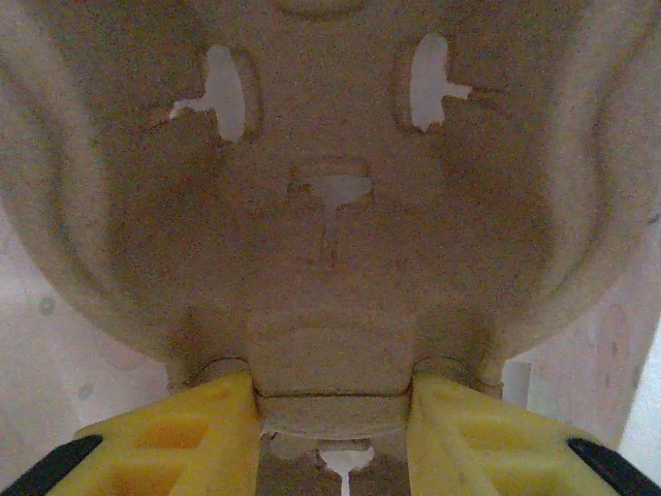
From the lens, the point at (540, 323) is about 8cm away.
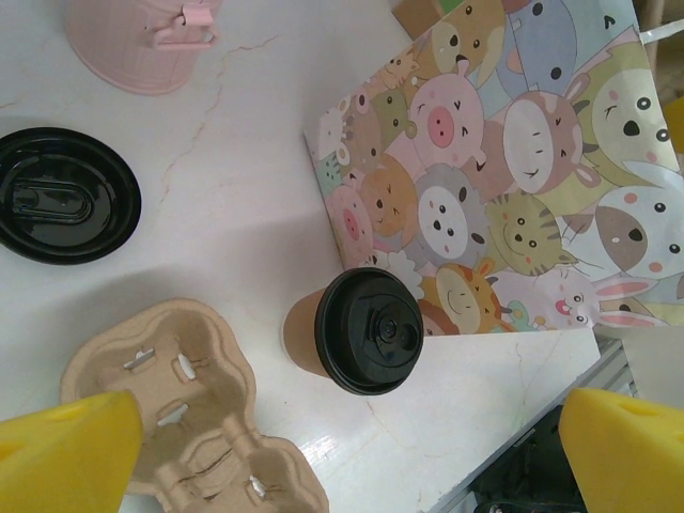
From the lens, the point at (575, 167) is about 22cm away.
